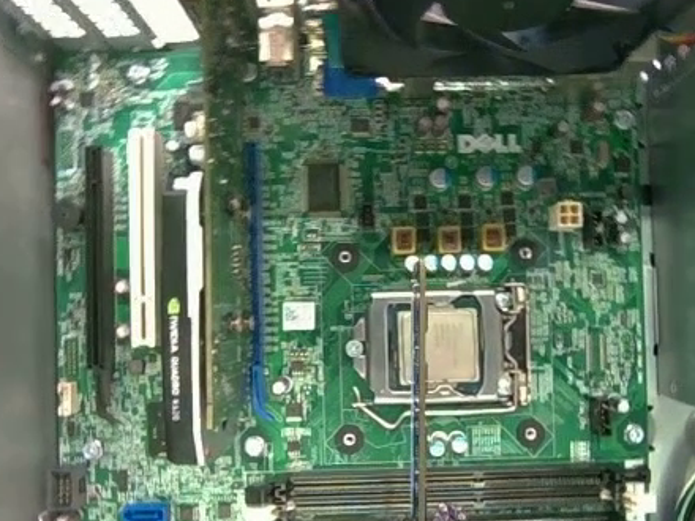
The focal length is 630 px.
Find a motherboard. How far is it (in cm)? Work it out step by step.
Position in the image: (258, 204)
Edges: (56, 308), (644, 323)
Span in the image = √((644 - 56)² + (323 - 308)²) = 588 px
True span ≈ 24.4 cm
Distance = focal length × true span / span in the image = 630 × 24.4 / 588 = 26.1 cm
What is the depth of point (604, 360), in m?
0.262
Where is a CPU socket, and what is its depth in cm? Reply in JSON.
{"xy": [479, 327], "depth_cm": 25.5}
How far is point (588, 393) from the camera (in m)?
0.262
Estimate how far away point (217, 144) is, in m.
0.195
